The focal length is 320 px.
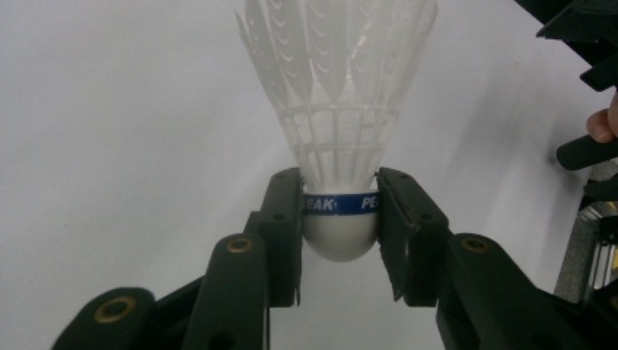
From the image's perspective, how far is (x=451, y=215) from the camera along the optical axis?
232 millimetres

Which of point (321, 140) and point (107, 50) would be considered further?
point (107, 50)

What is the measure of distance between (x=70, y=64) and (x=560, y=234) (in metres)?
0.372

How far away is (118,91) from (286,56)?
0.162m

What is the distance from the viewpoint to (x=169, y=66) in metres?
0.204

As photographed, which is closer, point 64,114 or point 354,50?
point 354,50

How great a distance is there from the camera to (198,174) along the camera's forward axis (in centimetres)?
18.8

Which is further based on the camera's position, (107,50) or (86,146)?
(107,50)

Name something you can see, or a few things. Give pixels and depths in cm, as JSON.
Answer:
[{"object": "white feather shuttlecock", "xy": [338, 110], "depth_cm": 7.4}]

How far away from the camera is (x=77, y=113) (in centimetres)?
17.9

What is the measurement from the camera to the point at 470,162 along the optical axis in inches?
9.95

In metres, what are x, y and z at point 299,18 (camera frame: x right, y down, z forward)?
(-0.002, -0.033, 0.067)

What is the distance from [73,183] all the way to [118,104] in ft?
0.170

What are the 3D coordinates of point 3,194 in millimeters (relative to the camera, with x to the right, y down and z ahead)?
(-153, 10, 157)

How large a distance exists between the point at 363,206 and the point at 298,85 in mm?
35

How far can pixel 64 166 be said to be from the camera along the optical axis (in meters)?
0.168

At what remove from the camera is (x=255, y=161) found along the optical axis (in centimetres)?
20.1

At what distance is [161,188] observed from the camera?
17.9 cm
